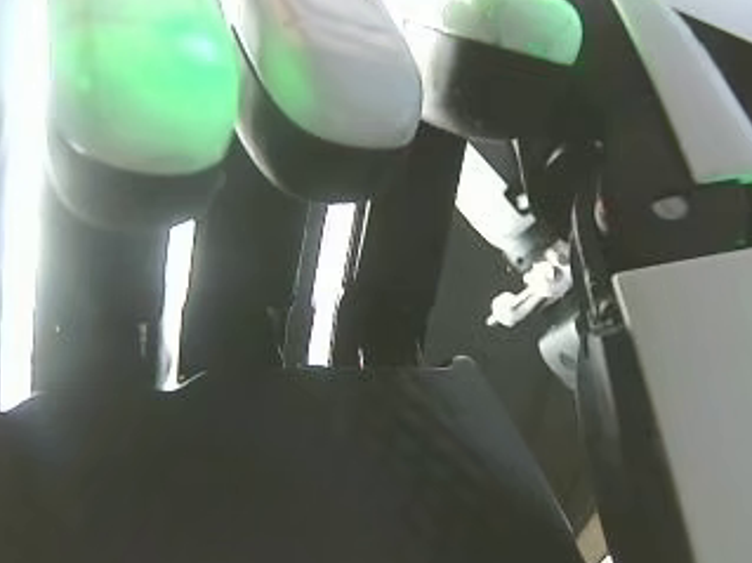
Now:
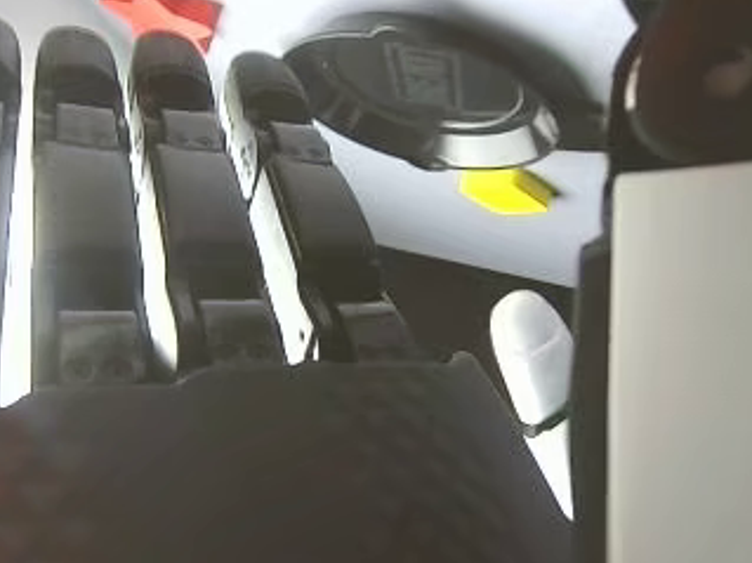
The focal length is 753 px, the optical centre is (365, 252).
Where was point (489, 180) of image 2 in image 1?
out of view
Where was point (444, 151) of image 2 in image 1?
out of view
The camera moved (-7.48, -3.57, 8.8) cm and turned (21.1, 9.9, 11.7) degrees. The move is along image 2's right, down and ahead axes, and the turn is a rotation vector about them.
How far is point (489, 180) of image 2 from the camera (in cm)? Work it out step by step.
Match in image 1: out of view, so can't triangulate
Depth ≈ 49.7 cm
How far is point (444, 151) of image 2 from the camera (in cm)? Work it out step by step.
Match in image 1: out of view, so can't triangulate
Depth ≈ 46.2 cm
